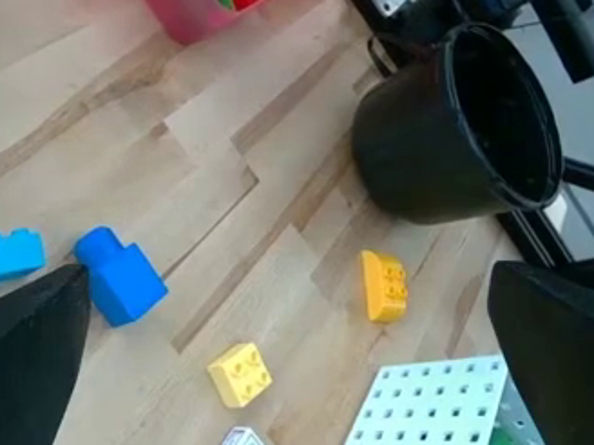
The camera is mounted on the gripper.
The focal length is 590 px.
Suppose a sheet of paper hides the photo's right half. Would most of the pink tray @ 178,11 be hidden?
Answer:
no
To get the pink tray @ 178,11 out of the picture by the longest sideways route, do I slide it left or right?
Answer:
right
